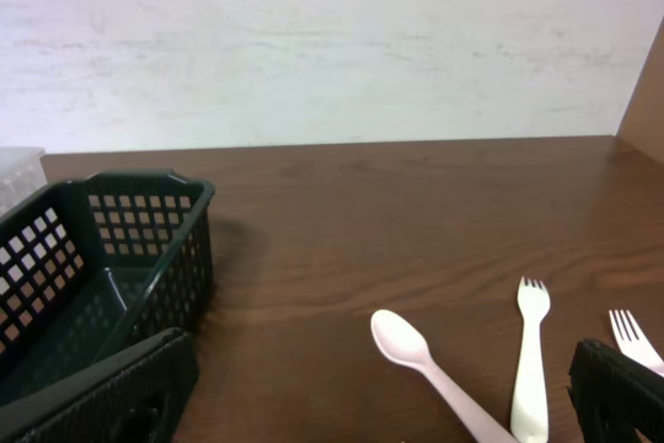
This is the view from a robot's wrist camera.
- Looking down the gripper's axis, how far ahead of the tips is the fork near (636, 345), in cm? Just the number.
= 16.2
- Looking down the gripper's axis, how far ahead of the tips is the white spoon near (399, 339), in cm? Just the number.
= 15.6
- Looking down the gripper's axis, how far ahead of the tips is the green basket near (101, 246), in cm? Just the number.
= 21.9
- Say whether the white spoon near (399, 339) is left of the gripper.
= nope
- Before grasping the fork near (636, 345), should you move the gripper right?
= yep
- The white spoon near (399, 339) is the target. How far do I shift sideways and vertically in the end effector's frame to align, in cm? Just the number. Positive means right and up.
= [1.3, -12.8]
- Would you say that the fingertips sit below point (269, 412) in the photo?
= nope
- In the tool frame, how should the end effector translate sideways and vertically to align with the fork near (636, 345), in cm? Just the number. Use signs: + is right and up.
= [19.2, -13.9]
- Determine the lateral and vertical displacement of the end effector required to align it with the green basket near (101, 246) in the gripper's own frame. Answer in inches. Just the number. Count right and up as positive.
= [-9.2, -3.4]
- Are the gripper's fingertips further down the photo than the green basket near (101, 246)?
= yep
